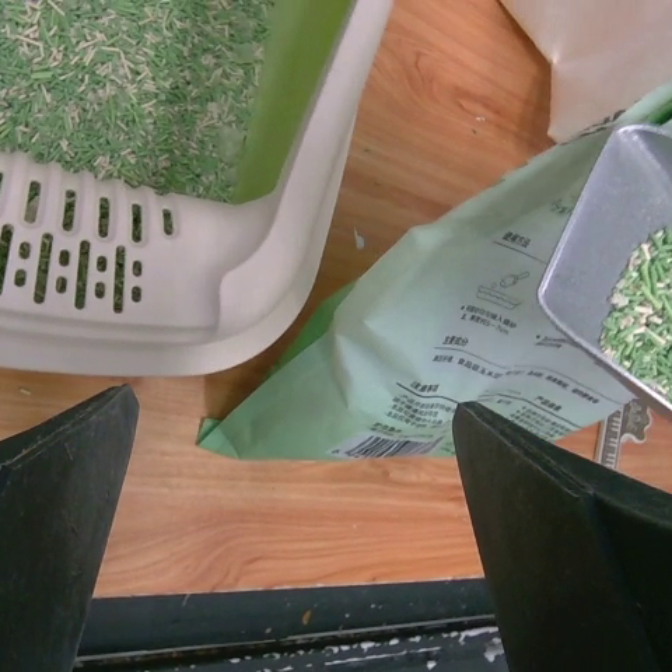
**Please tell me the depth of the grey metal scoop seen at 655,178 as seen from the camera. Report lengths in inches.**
5.6in

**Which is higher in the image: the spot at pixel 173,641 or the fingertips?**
the fingertips

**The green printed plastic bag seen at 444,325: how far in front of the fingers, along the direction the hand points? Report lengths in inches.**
3.0in

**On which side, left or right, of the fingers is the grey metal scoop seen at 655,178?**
right

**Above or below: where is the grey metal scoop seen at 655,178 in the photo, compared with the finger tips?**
above

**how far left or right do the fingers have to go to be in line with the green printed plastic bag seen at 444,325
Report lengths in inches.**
2.5in to the right

